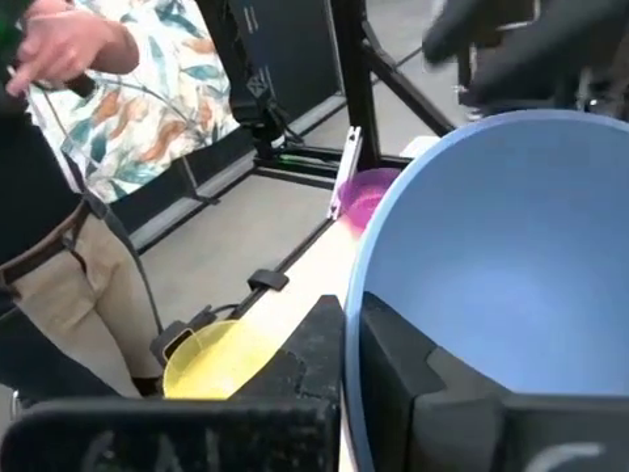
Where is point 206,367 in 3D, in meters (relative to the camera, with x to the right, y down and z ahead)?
(-0.125, 0.152, 0.483)

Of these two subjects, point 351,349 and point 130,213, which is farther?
point 130,213

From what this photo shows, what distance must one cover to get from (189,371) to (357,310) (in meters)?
0.429

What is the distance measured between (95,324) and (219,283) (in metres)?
1.374

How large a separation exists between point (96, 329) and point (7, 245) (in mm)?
217

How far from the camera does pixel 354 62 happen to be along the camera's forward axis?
24.14 inches

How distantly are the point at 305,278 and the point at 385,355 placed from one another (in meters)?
0.531

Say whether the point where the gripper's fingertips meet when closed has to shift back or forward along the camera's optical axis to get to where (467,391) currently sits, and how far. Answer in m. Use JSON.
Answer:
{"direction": "back", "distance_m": 0.049}

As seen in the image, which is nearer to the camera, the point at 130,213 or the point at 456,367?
the point at 456,367

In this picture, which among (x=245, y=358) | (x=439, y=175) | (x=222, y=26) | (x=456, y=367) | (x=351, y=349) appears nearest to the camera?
(x=456, y=367)

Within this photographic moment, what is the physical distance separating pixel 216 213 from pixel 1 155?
2134 mm

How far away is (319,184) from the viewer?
0.805 m

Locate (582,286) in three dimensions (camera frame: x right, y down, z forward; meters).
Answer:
(0.091, 0.017, 0.147)

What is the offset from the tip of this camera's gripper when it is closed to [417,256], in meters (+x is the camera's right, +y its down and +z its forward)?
(0.026, -0.013, 0.026)

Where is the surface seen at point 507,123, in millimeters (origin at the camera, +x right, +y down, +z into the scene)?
(53, -31, 118)

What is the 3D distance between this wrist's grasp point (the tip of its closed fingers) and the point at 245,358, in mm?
415

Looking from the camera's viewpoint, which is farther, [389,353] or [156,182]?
[156,182]

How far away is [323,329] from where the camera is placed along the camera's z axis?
0.269 feet

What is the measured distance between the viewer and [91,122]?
216.8cm

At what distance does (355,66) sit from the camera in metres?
0.617

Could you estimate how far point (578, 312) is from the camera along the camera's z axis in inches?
5.81

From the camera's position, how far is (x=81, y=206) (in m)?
0.698

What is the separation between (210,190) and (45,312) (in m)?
2.236

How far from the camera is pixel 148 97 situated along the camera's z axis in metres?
2.367

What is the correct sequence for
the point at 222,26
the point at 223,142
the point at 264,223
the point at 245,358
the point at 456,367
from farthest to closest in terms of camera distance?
the point at 223,142 > the point at 264,223 > the point at 222,26 > the point at 245,358 > the point at 456,367

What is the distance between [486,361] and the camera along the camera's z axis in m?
0.144

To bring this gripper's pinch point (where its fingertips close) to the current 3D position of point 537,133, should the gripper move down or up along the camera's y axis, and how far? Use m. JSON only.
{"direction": "up", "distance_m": 0.049}
